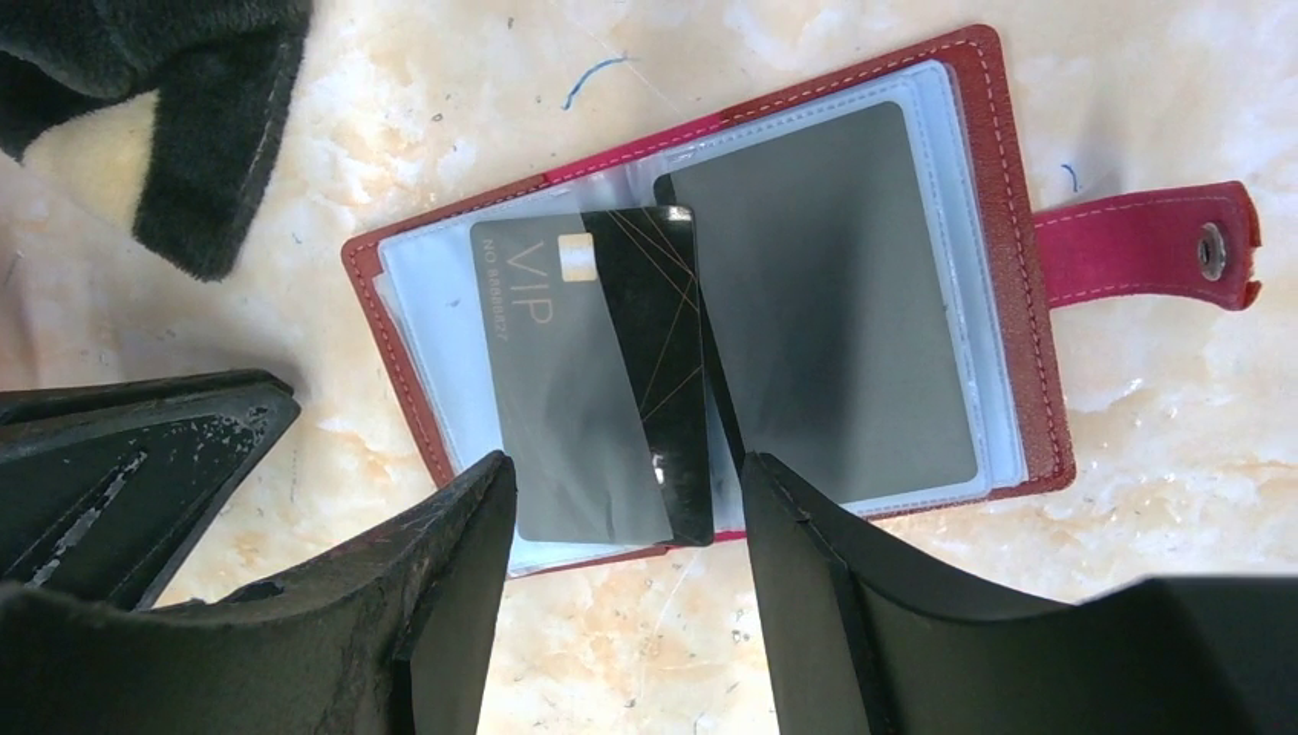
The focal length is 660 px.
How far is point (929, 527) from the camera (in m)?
0.169
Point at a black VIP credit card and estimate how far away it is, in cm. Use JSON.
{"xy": [588, 284], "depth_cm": 15.6}
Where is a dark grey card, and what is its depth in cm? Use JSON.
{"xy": [818, 268], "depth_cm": 14.5}
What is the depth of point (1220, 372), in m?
0.146
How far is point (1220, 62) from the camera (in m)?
0.130
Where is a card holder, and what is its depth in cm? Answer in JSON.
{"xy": [994, 282], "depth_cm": 14.0}
